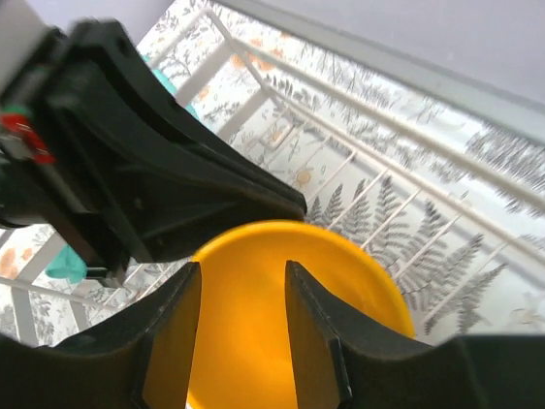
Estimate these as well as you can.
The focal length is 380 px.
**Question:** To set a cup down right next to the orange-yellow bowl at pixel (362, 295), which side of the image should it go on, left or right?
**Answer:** Right

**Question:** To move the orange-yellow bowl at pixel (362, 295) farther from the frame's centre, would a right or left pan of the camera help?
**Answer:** Left

